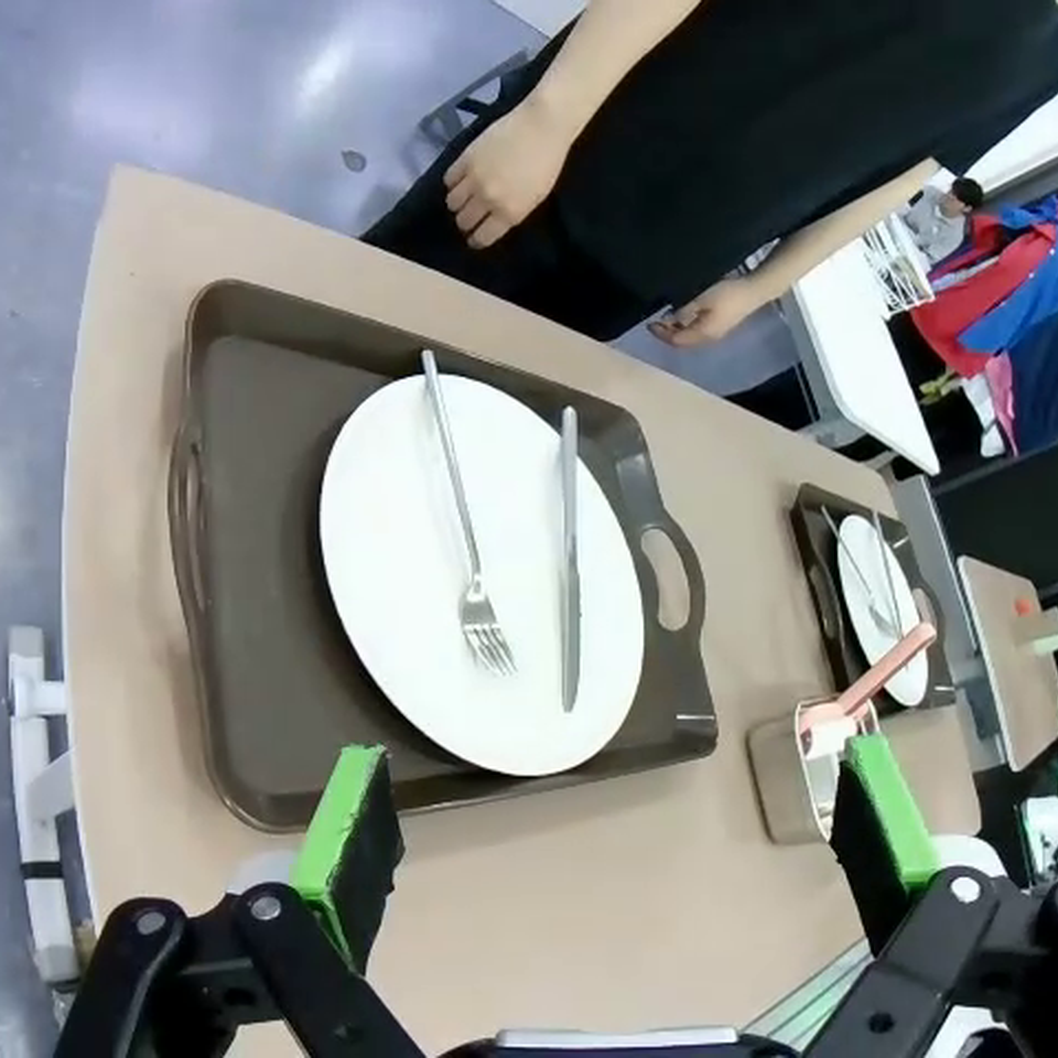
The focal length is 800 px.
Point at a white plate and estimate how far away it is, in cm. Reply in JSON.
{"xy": [393, 545], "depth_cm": 43.4}
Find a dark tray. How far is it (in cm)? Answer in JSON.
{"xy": [281, 364], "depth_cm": 43.1}
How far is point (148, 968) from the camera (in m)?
0.076
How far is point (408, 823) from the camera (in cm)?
39.3
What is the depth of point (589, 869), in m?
0.475
